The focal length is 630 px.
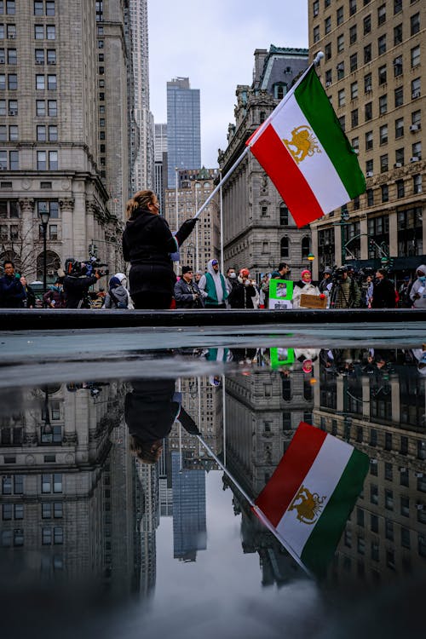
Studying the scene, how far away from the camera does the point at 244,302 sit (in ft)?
47.1

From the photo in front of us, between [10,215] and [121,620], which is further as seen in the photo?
[10,215]

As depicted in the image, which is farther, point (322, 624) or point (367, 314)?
point (367, 314)

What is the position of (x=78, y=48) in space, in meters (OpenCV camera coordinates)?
(-13.40, -27.11, 62.44)

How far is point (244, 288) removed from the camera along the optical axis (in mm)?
14602

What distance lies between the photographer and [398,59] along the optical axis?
50844 mm

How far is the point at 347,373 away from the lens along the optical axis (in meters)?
2.86

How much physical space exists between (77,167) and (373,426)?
213 feet

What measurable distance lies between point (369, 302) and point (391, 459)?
51.3 ft

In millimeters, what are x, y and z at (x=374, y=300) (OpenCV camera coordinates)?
(3564, -423, 13797)

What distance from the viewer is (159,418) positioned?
184 cm

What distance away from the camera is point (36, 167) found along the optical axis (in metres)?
62.2

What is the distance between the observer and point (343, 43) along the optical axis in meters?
58.4

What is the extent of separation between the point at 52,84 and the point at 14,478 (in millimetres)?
67106

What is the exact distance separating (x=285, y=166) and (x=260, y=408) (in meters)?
7.95

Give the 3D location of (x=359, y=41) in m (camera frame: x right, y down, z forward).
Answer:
(13.16, -24.91, 55.97)

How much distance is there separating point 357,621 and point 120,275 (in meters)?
12.6

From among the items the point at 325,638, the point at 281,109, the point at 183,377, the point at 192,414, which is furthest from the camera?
the point at 281,109

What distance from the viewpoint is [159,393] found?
237 centimetres

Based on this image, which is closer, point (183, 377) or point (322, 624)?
point (322, 624)

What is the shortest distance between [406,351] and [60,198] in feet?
203

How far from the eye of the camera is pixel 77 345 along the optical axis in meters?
4.94

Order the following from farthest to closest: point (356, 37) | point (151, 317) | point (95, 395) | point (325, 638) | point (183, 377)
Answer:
1. point (356, 37)
2. point (151, 317)
3. point (183, 377)
4. point (95, 395)
5. point (325, 638)
